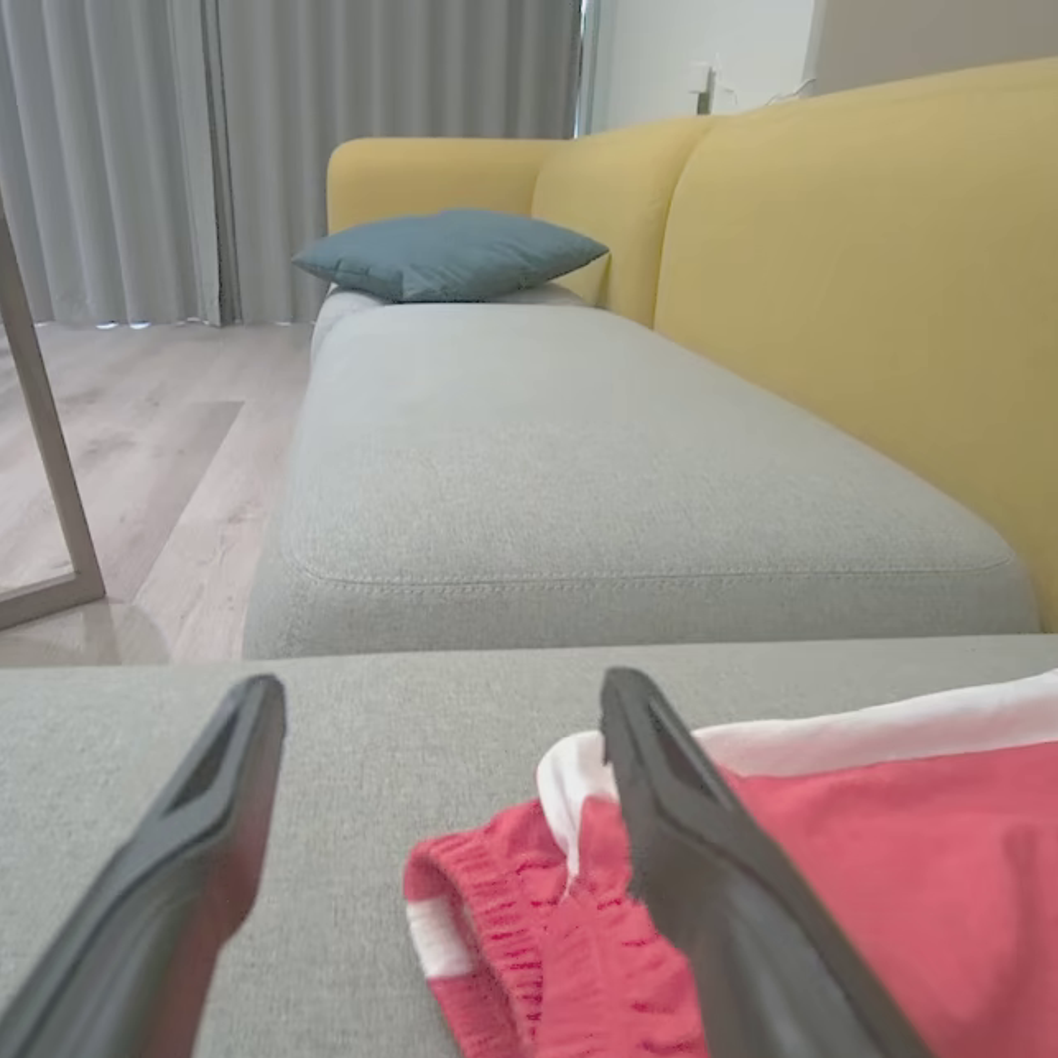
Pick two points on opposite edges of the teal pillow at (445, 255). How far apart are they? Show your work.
True size ≈ 62.7 cm
Edge pixels: (298, 255), (599, 255)
Apparent size = 599 − 298 = 301 px
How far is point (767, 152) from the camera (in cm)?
106.6
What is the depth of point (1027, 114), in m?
0.633
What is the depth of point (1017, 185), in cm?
62.6
